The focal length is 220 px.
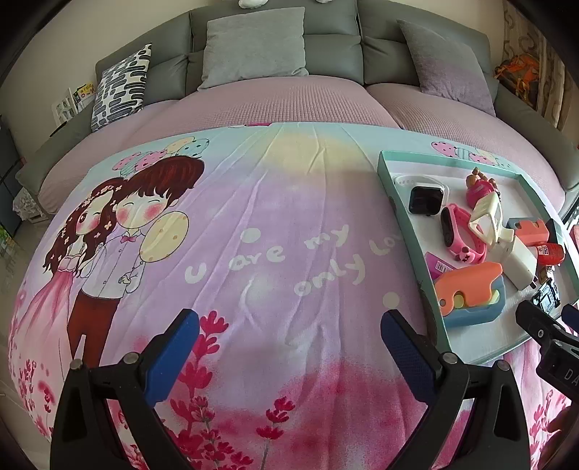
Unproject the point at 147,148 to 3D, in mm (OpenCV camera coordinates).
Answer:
(-284, -202, 349)

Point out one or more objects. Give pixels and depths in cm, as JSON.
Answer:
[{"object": "tray", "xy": [389, 181], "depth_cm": 19.7}, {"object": "cartoon-printed blanket", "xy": [253, 217], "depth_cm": 21.3}]

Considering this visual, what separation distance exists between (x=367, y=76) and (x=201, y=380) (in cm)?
104.6

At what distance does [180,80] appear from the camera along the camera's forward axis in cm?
71.8

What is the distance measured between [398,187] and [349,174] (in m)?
0.066

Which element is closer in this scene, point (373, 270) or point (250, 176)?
point (373, 270)

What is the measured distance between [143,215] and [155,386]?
0.234 m

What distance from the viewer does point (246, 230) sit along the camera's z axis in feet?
0.672

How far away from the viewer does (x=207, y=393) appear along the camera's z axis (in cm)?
12.1

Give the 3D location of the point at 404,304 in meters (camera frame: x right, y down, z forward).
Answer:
(0.089, 0.042, 0.151)

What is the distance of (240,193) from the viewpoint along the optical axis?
0.234 m

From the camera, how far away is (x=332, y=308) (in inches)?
6.16

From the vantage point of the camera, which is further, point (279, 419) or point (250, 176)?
point (250, 176)

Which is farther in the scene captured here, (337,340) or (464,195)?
(464,195)

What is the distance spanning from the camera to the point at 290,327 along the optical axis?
15.0 cm

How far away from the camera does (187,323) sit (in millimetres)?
98

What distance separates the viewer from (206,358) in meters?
0.137

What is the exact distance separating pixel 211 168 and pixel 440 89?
32.51 inches
